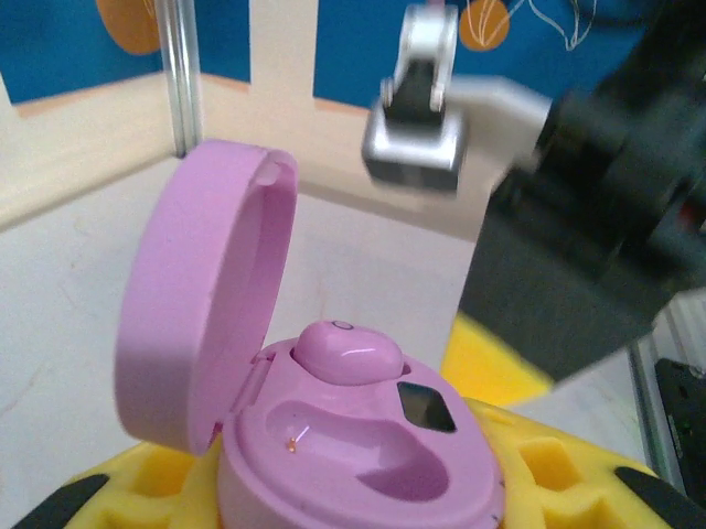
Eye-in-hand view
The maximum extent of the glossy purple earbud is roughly 0.021 meters.
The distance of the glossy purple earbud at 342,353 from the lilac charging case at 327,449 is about 0.019 meters.
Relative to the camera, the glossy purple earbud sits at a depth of 0.078 meters.
